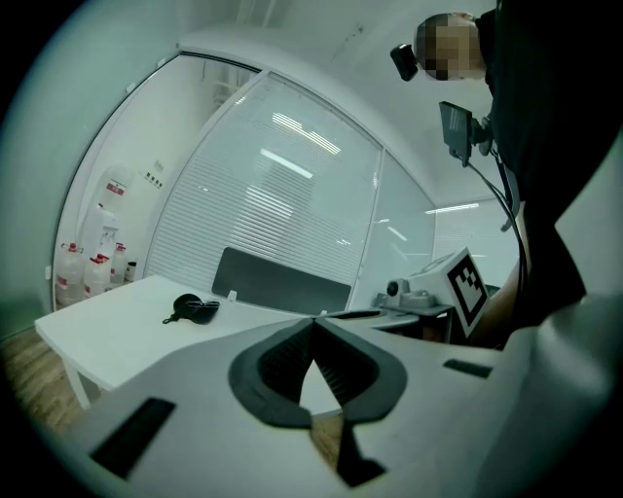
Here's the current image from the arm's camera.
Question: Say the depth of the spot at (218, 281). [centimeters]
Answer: 60.8 cm

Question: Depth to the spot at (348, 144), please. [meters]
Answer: 1.016 m

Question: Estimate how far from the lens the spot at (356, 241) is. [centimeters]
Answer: 101.3 cm

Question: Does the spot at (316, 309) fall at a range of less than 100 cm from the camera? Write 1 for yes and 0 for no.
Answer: 1

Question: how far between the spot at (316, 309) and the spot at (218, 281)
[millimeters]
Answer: 559 mm

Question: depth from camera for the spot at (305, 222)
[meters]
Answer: 0.844 m

